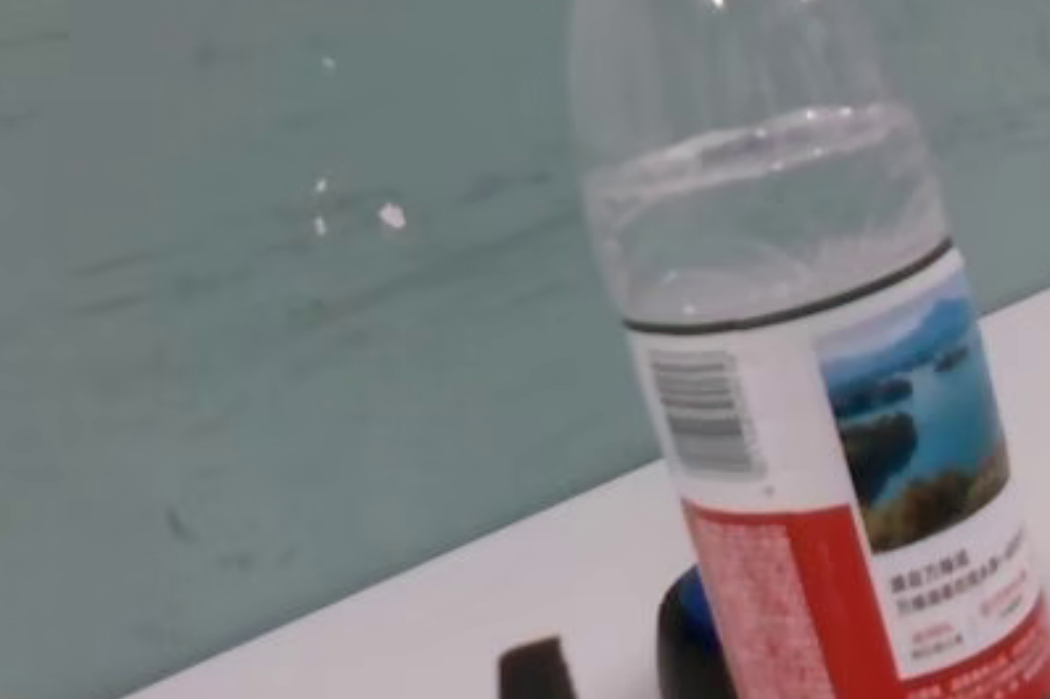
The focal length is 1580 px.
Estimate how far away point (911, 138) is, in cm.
28.6
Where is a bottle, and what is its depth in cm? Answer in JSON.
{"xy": [763, 201], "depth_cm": 27.5}
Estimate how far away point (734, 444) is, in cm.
28.7
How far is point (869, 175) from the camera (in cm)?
27.6
